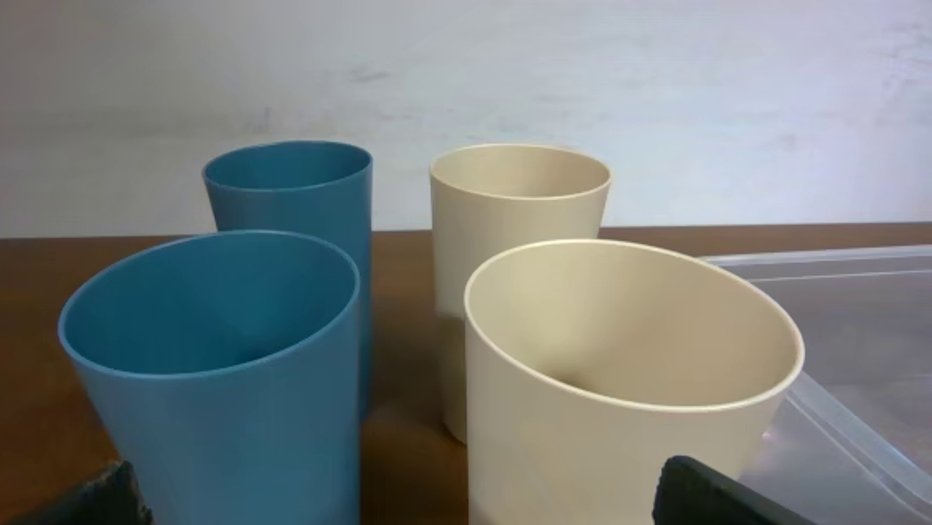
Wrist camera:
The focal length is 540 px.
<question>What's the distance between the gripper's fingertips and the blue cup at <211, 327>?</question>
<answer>About 5.4 inches.</answer>
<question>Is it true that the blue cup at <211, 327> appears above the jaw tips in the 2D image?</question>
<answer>Yes.</answer>
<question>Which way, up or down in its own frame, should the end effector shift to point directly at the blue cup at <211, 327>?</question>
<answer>Down.</answer>
